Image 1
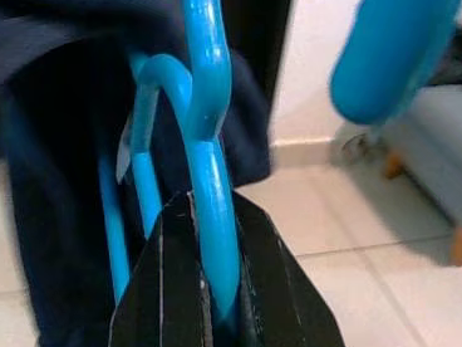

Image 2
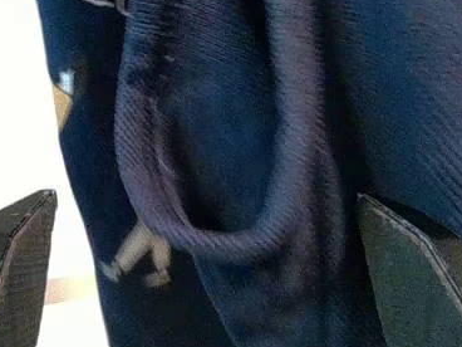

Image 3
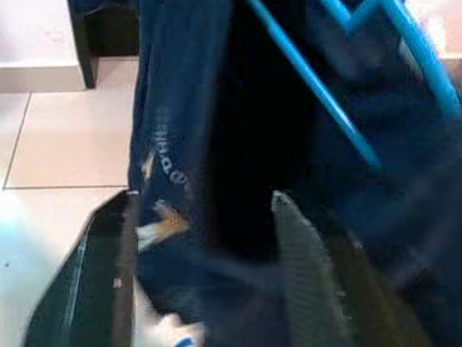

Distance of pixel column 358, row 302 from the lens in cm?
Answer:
approx. 7.9 cm
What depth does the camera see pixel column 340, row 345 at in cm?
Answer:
approx. 7.7 cm
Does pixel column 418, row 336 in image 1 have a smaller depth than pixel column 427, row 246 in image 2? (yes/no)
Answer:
no
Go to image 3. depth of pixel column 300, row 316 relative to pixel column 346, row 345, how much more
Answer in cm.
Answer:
approx. 2.3 cm
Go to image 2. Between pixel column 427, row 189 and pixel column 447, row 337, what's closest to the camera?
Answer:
pixel column 447, row 337
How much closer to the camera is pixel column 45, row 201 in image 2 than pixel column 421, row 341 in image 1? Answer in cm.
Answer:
99.7 cm
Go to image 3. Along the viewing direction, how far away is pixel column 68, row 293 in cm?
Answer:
approx. 7.6 cm
